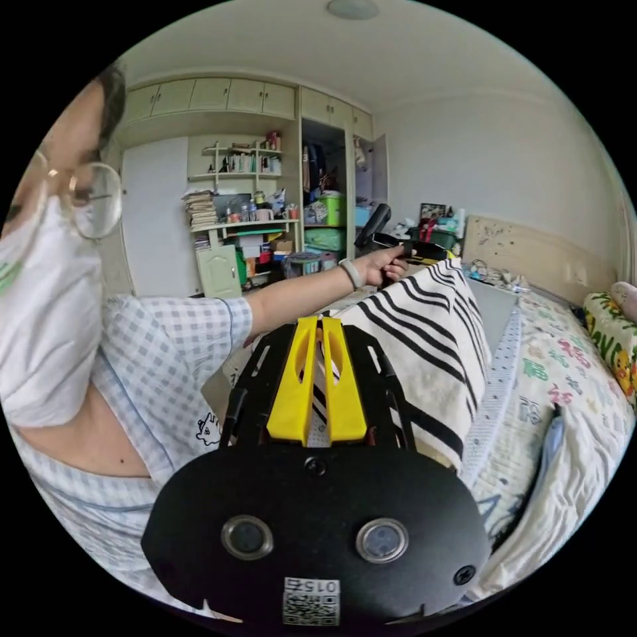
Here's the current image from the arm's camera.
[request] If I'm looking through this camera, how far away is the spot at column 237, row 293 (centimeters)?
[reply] about 233.2 centimeters
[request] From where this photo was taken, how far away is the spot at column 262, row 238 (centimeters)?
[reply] about 257.9 centimeters
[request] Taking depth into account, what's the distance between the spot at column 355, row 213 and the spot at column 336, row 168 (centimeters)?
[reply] about 89.2 centimeters
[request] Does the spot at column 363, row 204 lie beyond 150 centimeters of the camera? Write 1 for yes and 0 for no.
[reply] 1
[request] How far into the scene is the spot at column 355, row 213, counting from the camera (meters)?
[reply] about 2.668 meters
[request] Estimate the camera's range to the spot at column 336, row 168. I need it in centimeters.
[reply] about 250.4 centimeters
